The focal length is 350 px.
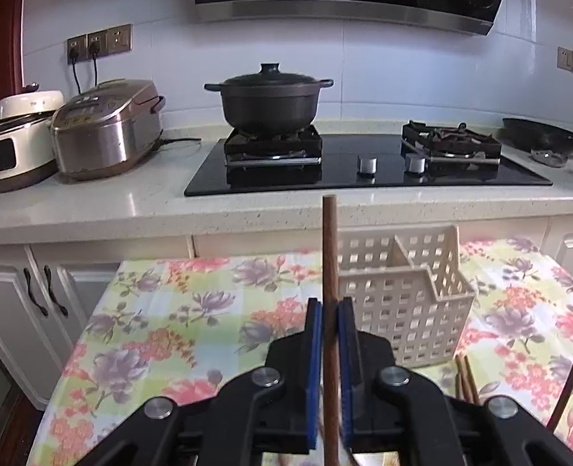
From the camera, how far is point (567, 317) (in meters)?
0.391

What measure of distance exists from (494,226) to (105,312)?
2.335 ft

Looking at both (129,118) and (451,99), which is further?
(451,99)

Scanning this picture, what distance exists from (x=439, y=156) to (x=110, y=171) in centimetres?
78.0

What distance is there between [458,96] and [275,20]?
665 millimetres

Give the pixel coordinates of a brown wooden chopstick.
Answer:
(330, 247)

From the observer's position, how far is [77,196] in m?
0.662

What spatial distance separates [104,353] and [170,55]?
907 mm

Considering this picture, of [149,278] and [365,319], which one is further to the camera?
[149,278]

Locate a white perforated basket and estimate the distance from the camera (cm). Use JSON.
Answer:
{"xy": [405, 297], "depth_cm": 31.1}

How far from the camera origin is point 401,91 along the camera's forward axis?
1.031 meters

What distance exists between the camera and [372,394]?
0.078 m

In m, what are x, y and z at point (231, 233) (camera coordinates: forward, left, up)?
(0.585, 0.093, 0.000)

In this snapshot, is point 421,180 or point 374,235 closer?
point 374,235

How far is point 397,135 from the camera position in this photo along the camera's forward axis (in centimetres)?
99.9

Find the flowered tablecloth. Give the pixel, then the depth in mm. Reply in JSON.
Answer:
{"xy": [174, 321], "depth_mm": 463}

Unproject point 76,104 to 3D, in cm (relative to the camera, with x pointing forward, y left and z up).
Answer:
(68.7, 51.4, 29.8)

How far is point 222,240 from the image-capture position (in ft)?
1.946

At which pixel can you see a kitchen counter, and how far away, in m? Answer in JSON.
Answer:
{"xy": [105, 203], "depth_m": 0.617}

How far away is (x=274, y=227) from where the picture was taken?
1.851ft

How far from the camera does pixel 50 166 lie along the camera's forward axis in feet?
2.629

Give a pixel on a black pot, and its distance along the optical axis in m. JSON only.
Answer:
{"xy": [270, 106], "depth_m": 0.698}
